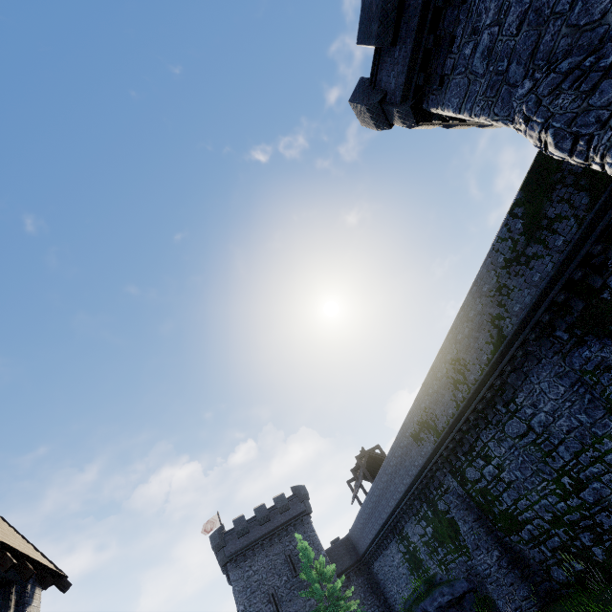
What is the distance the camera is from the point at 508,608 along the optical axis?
15336mm

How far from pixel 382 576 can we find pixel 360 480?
11856 mm

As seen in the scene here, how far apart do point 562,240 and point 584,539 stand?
41.8 ft

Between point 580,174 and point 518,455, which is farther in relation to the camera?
point 518,455

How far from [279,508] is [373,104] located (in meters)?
40.2

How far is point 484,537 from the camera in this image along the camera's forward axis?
56.0 feet

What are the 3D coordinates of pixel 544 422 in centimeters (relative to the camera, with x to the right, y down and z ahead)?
(1032, 502, 1323)

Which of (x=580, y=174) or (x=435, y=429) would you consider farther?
(x=435, y=429)

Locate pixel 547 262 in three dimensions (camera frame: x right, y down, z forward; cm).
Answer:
(884, -159, 1120)

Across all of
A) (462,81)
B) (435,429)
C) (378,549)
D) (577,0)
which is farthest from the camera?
(378,549)

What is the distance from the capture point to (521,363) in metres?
13.5

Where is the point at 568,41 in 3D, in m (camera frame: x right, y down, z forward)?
(6.32, -6.36, 7.36)

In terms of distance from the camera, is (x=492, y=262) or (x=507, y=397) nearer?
(x=492, y=262)

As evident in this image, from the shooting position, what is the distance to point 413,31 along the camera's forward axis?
10266mm

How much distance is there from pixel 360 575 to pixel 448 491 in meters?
23.9

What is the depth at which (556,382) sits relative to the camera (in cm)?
1244

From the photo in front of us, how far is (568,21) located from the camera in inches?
287

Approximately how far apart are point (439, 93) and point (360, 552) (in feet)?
140

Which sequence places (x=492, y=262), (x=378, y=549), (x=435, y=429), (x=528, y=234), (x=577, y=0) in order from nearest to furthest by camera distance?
(x=577, y=0) < (x=528, y=234) < (x=492, y=262) < (x=435, y=429) < (x=378, y=549)

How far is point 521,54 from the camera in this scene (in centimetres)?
823

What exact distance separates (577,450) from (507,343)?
4.85 meters

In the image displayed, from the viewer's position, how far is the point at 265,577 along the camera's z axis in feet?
105

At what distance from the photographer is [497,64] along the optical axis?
8.77 metres
